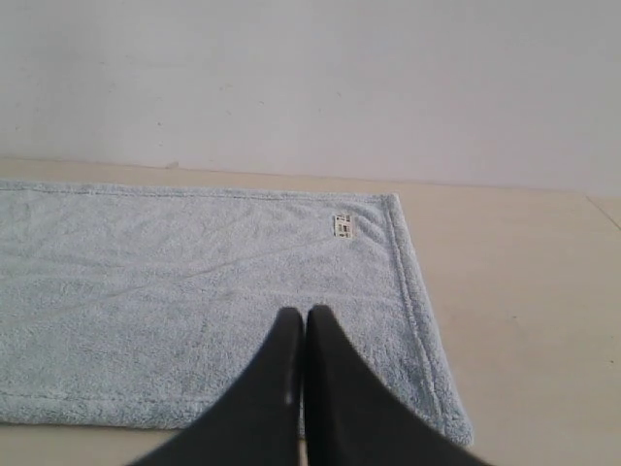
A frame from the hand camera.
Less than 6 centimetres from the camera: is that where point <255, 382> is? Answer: no
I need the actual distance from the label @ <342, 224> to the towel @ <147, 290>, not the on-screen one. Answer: 23.5 centimetres
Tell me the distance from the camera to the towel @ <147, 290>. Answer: 44.5 centimetres
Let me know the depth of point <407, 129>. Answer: 65.5 centimetres
